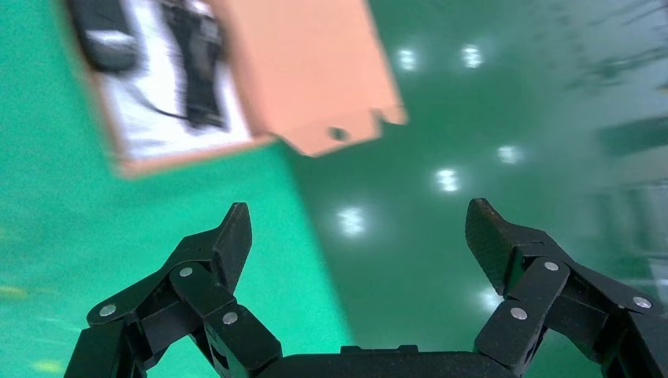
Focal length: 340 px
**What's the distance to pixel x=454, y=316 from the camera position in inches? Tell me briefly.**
Judging by eye, pixel x=454, y=316 is 24.8 inches from the camera.

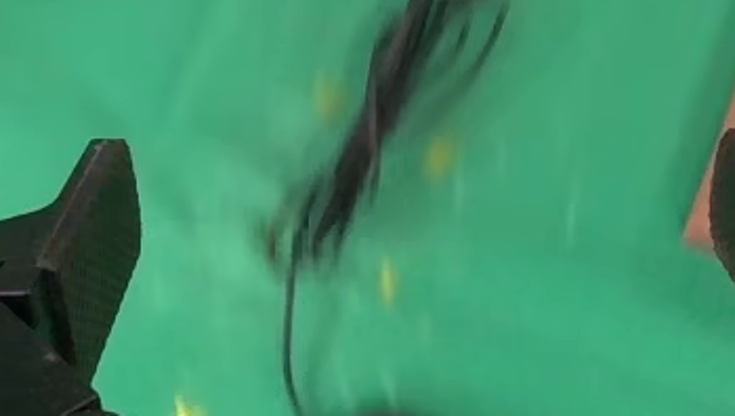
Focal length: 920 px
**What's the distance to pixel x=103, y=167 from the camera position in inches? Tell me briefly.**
Judging by eye, pixel x=103, y=167 is 5.4 inches from the camera.

